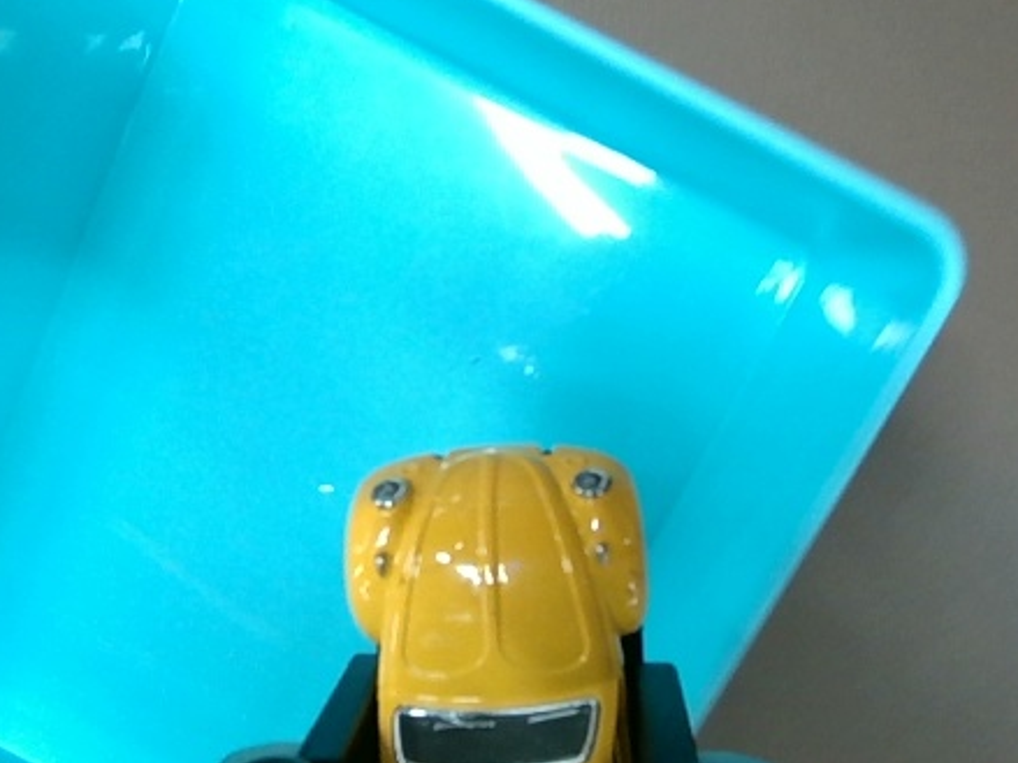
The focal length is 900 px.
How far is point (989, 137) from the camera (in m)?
0.28
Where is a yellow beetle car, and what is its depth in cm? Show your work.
Pixel: (497, 587)
Edges: (379, 698), (622, 698)
Apparent span = 622 − 379 = 243 px
Actual span ≈ 3.5 cm
Distance = focal length × actual span ÷ apparent span = 900 × 3.5 ÷ 243 = 13.0 cm
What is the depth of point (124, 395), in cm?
30.5
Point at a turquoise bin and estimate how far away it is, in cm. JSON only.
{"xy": [228, 205], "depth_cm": 29.0}
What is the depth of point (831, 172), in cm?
18.4
